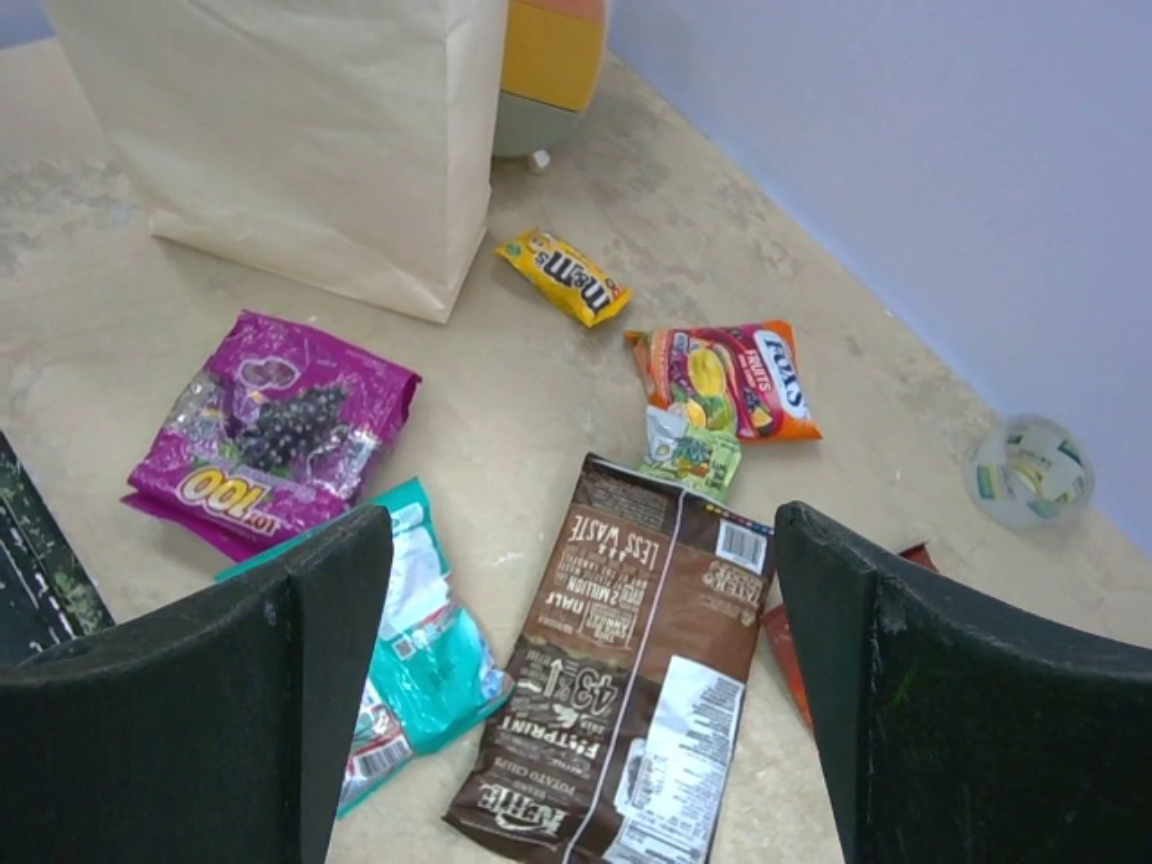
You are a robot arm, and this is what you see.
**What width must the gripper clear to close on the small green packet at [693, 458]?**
Roughly 2in.

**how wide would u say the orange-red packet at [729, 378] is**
Roughly 5in.

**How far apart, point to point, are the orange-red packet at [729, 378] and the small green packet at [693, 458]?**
Roughly 3in.

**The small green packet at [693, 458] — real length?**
Roughly 3in.

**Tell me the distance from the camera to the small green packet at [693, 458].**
Roughly 22in.

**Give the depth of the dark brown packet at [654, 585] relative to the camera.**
Roughly 20in.

